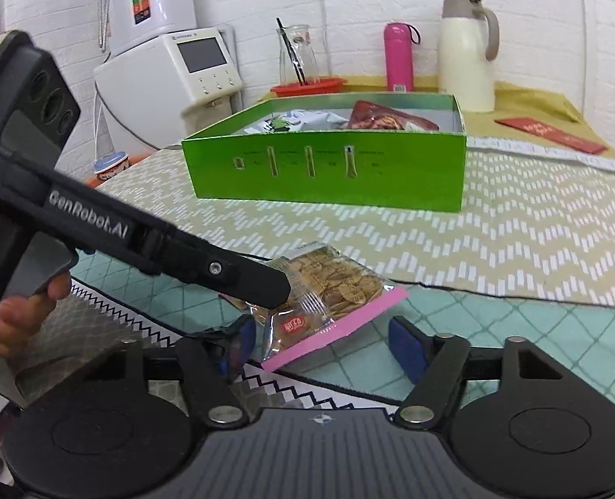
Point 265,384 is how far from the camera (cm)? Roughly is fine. 15 cm
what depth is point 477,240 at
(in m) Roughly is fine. 0.22 m
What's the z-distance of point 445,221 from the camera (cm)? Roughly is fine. 24 cm
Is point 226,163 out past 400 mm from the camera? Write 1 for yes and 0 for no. 0
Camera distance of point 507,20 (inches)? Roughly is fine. 19 in
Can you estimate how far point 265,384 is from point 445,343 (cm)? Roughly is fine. 9 cm
